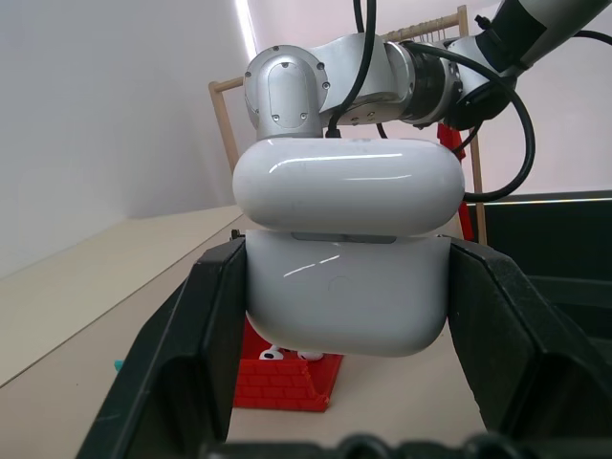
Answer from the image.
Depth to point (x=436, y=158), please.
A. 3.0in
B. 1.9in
A

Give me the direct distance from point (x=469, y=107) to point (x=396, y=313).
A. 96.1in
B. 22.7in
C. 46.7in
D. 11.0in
D

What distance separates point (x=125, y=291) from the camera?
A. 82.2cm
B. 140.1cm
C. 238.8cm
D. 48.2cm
D

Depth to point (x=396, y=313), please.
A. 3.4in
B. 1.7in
A

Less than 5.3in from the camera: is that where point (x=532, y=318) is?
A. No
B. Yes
B

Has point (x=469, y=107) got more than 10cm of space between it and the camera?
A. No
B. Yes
B

